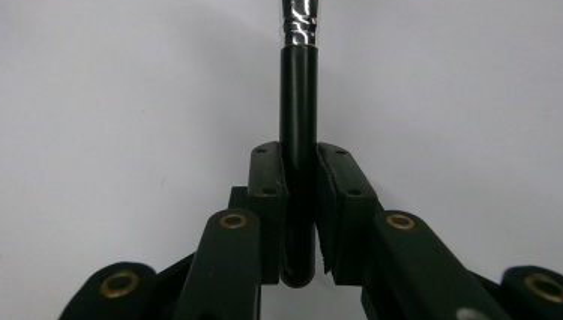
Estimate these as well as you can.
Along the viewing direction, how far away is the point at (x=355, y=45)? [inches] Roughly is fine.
6 inches.
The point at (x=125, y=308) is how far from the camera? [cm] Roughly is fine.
5 centimetres.
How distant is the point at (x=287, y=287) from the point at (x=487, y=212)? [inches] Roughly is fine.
3 inches.
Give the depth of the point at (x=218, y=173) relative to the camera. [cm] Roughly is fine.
14 centimetres.
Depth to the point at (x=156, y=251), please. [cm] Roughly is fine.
13 centimetres.
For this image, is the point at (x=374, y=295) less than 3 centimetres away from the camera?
No.
